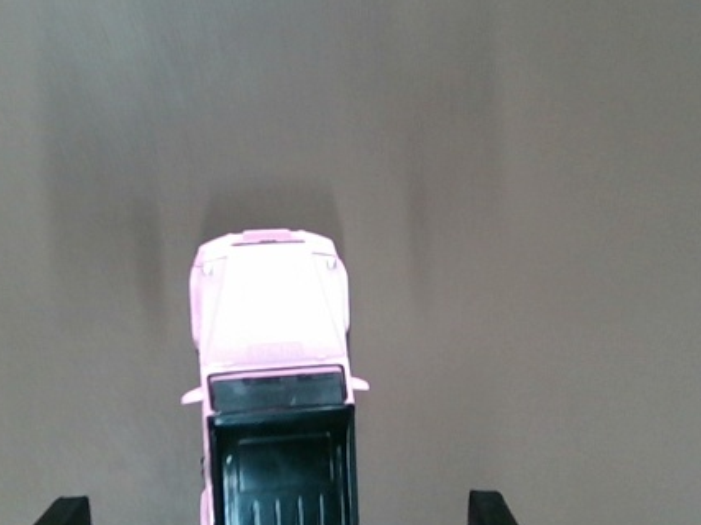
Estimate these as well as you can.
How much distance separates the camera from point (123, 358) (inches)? Point (123, 358) sits about 8.4 in away.
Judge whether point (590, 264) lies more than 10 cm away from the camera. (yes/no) Yes.
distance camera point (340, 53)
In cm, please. Close to 22.0 cm.
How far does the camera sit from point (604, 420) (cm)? Close to 24.7 cm.
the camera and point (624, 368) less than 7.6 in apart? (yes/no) No.
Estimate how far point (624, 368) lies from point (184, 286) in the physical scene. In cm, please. Roughly 16.8 cm in a straight line.
